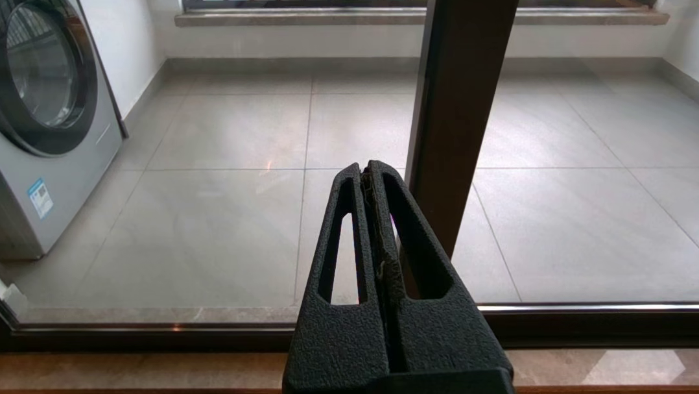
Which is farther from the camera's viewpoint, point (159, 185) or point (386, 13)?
point (386, 13)

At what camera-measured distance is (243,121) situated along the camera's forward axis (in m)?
1.74

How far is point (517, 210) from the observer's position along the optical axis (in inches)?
55.07

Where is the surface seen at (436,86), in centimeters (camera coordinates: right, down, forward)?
(10.5, -13.6, 51.3)

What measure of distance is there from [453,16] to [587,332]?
0.75 metres

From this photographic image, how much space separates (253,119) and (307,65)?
50.8 centimetres

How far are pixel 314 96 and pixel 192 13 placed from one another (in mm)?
768

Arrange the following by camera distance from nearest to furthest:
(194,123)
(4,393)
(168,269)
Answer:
(4,393) → (168,269) → (194,123)

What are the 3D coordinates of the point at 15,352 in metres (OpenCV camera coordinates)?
(-0.773, 0.358, 0.913)

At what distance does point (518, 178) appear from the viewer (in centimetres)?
154.1

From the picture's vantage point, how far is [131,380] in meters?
0.88

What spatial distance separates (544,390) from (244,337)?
0.64m

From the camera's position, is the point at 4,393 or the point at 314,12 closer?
the point at 4,393

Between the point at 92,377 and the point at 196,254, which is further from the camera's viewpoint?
the point at 196,254

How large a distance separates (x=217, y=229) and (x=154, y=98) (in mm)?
867

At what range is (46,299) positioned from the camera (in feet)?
3.61

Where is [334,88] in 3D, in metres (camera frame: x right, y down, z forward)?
(-0.075, -0.506, 1.933)

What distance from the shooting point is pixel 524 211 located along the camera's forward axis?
1.40m

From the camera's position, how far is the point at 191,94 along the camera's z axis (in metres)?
1.87

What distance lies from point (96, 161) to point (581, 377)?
145.4 cm

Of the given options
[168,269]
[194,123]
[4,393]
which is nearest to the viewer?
[4,393]

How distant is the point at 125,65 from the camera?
1.52m

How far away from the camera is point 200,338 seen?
3.012ft
